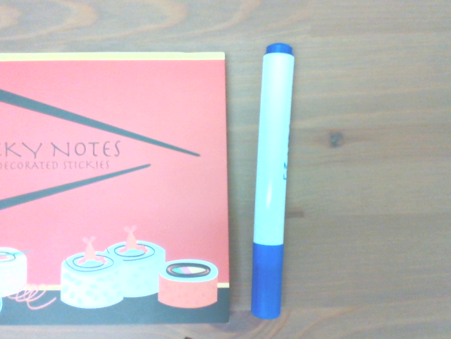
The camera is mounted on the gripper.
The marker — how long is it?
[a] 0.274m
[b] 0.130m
b
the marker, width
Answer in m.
0.015m.
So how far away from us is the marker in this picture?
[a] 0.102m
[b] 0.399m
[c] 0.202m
c
